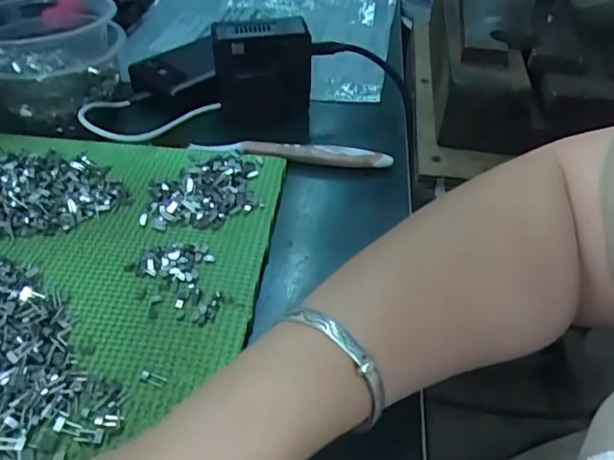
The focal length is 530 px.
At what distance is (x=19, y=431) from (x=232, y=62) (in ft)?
0.984

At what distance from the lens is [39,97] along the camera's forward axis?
41.4cm

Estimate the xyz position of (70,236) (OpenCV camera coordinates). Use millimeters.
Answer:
(-149, 4, 335)

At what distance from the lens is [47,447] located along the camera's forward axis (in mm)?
235

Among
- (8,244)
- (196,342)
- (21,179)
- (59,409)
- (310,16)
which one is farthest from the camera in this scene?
(310,16)

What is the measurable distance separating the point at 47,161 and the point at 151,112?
0.327 ft

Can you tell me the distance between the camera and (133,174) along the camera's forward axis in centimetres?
37.9

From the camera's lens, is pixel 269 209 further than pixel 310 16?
No

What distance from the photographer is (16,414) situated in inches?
9.57

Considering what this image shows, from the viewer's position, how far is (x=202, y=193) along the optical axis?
355 millimetres

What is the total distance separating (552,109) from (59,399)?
38.0cm

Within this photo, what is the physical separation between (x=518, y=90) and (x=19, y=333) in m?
0.370

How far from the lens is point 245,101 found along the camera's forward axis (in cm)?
44.9

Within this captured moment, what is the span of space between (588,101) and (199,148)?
0.968ft

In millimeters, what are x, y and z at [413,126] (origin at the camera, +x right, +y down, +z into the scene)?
(94, -91, 469)

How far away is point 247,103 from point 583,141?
0.896ft

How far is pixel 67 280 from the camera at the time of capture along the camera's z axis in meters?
0.309

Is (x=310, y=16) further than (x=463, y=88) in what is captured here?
Yes

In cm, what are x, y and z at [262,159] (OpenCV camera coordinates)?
(-3.3, -5.2, 39.2)

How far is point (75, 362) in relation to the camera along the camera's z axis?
0.879 feet

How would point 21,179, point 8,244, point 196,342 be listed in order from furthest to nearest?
point 21,179 → point 8,244 → point 196,342

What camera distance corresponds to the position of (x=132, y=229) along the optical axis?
340 millimetres

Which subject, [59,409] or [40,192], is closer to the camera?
[59,409]
